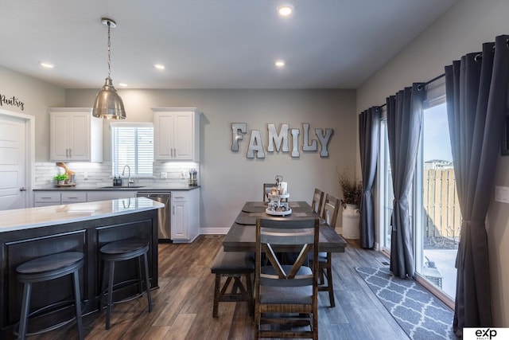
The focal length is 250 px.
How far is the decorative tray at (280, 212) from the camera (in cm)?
276.2
